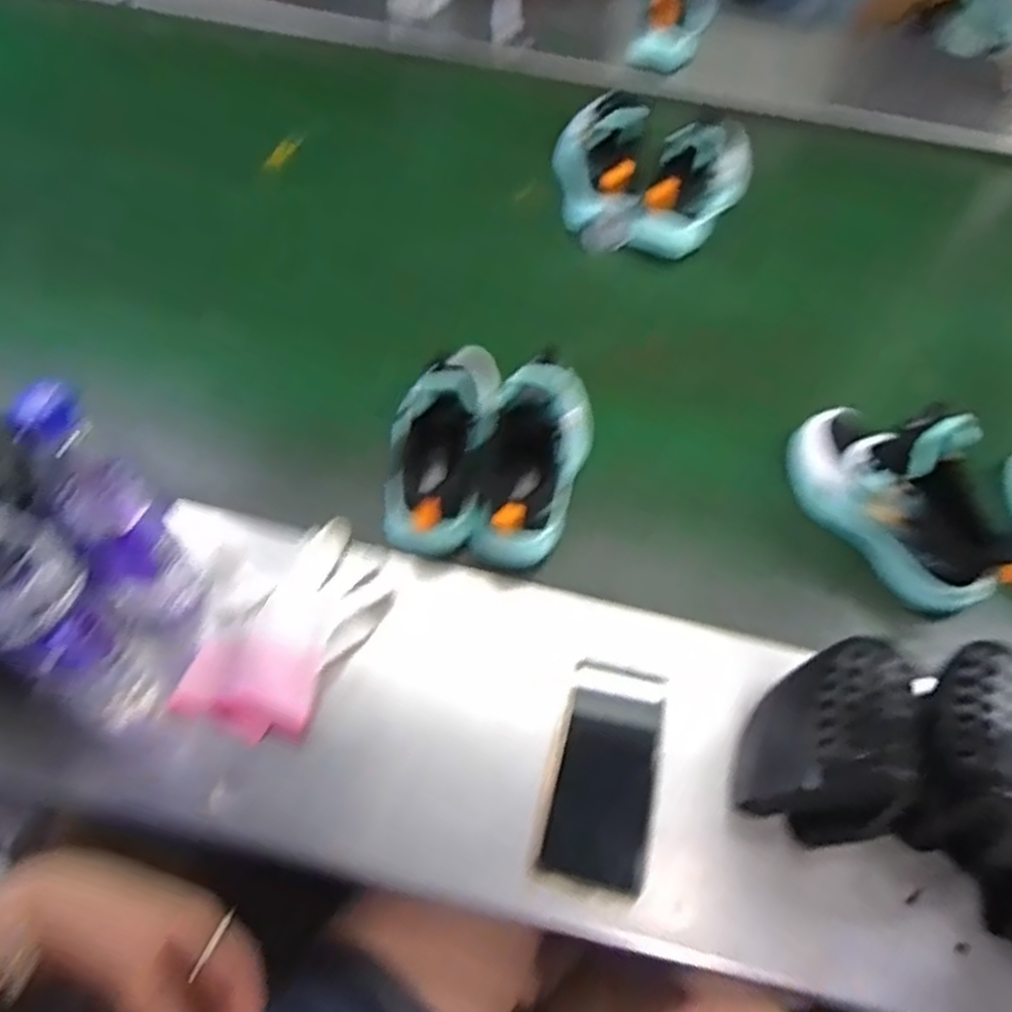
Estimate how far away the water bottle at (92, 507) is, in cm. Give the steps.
Opposite edges: (10, 404), (193, 621)
Actual size across the line of sight ≈ 19.2 cm
Size in the image = √((193 − 10)² + (621 − 404)²) = 284 px
Focal length ≈ 790 px
Distance = focal length × actual size / size in the image = 790 × 19.2 / 284 = 53.4 cm
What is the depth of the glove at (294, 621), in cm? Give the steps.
Opposite edges: (343, 520), (204, 720)
Actual size across the line of sight ≈ 18.9 cm
Size in the image = √((343 − 204)² + (720 − 520)²) = 244 px
Distance = focal length × actual size / size in the image = 790 × 18.9 / 244 = 61.2 cm
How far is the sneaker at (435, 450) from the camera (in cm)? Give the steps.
Opposite edges: (468, 345), (424, 557)
Actual size across the line of sight ≈ 17.9 cm
Size in the image = √((468 − 424)² + (557 − 345)²) = 217 px
Distance = focal length × actual size / size in the image = 790 × 17.9 / 217 = 65.2 cm
